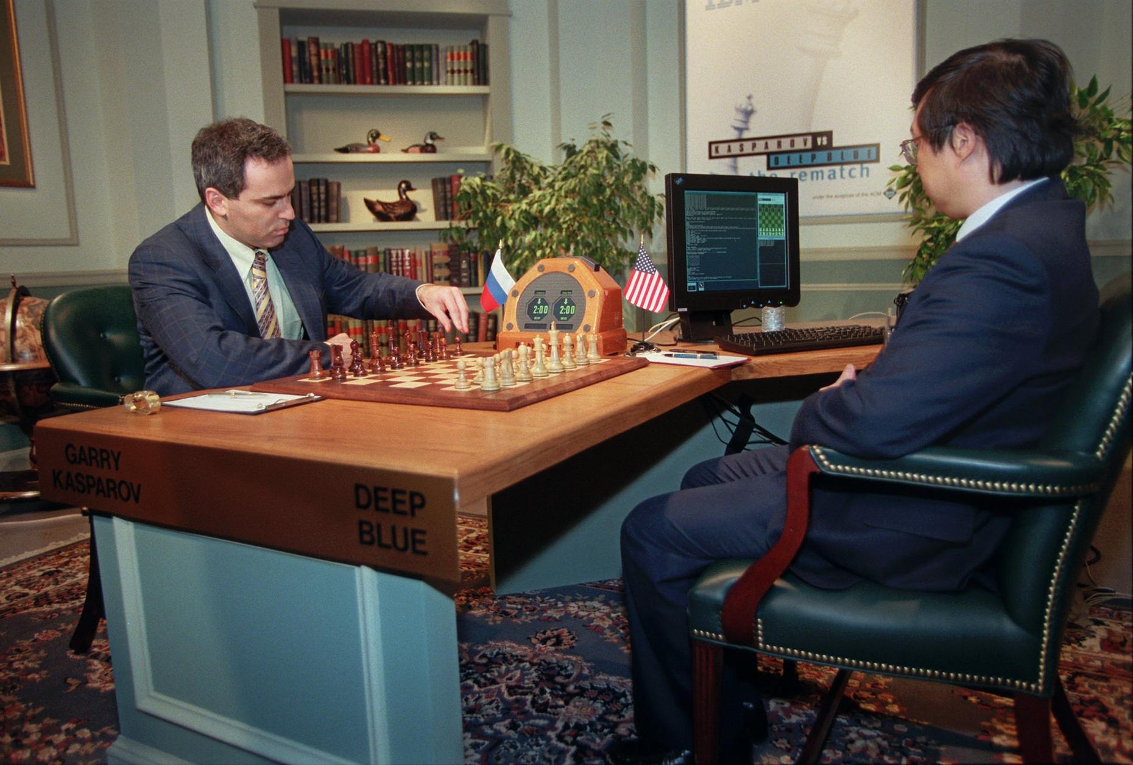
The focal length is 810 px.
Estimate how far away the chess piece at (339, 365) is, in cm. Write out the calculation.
Endpoints: (337, 344), (339, 382)
Actual span ≈ 8.7 cm
Span in the image = √((339 − 337)² + (382 − 344)²) = 38 px
Distance from the camera = focal length × actual span / span in the image = 810 × 8.7 / 38 = 185.4 cm
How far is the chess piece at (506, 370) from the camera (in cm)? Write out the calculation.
Endpoints: (504, 349), (508, 387)
Actual span ≈ 7.7 cm
Span in the image = √((508 − 504)² + (387 − 349)²) = 38 px
Distance from the camera = focal length × actual span / span in the image = 810 × 7.7 / 38 = 164.1 cm
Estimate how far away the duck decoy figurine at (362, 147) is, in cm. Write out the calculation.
Endpoints: (337, 152), (379, 130)
Actual span ≈ 28.8 cm
Span in the image = √((379 − 337)² + (152 − 130)²) = 47 px
Distance from the camera = focal length × actual span / span in the image = 810 × 28.8 / 47 = 496.3 cm
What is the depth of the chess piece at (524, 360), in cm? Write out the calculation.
Endpoints: (524, 343), (524, 382)
Actual span ≈ 8.4 cm
Span in the image = 382 − 343 = 39 px
Distance from the camera = focal length × actual span / span in the image = 810 × 8.4 / 39 = 174.5 cm
